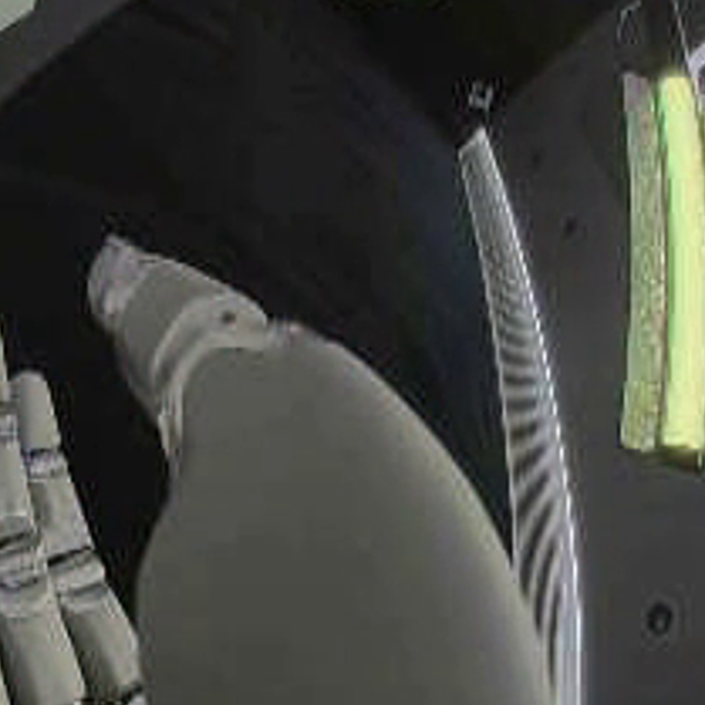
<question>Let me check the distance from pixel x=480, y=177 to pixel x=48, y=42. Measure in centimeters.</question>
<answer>~284.6 centimeters</answer>
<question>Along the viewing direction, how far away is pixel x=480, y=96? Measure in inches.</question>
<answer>~110.3 inches</answer>
